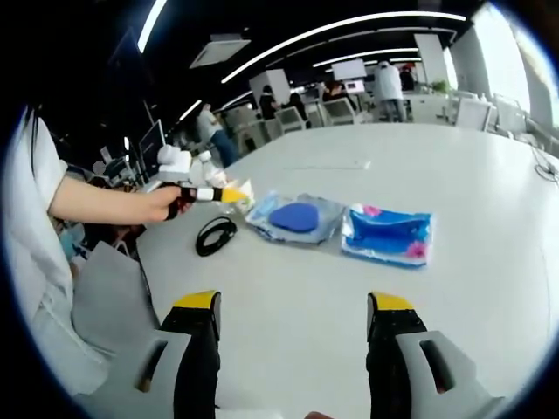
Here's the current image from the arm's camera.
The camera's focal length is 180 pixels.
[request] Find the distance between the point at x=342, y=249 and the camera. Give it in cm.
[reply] About 26.1 cm.
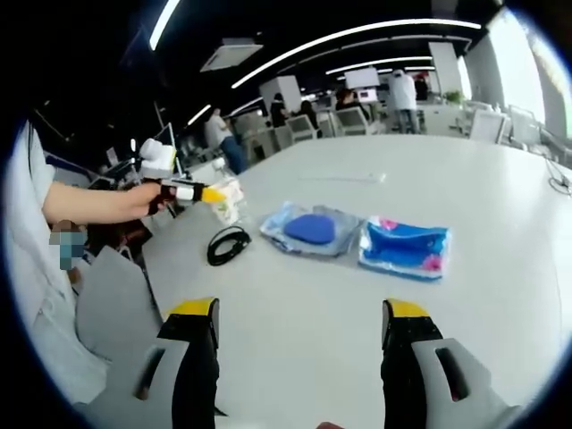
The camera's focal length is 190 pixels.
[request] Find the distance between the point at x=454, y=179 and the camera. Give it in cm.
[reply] About 36.6 cm.
